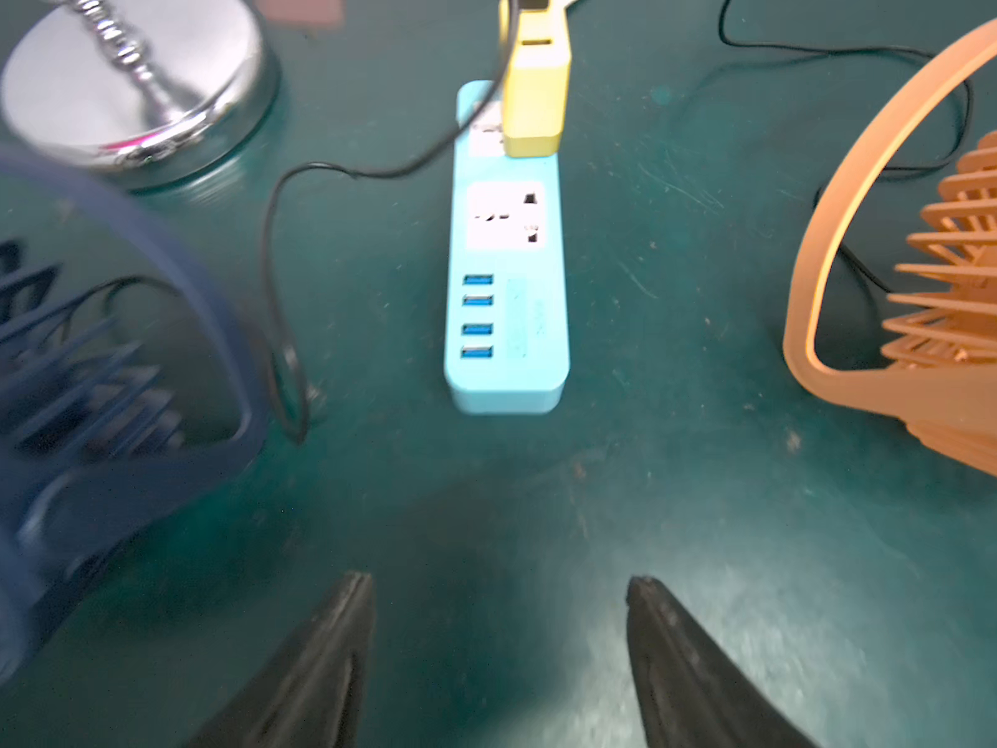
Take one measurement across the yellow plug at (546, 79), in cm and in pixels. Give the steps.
Actual size ≈ 2.4 cm
Endpoints: (506, 75), (568, 82)
Size in pixels = sqrt((568 - 506)^2 + (82 - 75)^2) = 62 px
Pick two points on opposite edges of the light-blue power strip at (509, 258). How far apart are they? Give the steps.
Actual size ≈ 4.7 cm
Endpoints: (450, 258), (562, 258)
Size in pixels = 562 - 450 = 112 px
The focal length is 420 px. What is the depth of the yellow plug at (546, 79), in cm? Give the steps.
Depth = focal length * actual size / size in pixels = 420 * 2.4 / 62 = 16.3 cm
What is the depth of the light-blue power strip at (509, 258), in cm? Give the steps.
Depth = focal length * actual size / size in pixels = 420 * 4.7 / 112 = 17.6 cm
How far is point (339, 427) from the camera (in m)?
0.18
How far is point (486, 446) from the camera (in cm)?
17.9
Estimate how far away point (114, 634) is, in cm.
15.7
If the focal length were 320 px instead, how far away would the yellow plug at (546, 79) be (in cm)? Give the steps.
Depth = focal length * actual size / size in pixels = 320 * 2.4 / 62 = 12.4 cm
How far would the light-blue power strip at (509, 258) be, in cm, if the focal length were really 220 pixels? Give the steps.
Depth = focal length * actual size / size in pixels = 220 * 4.7 / 112 = 9.2 cm
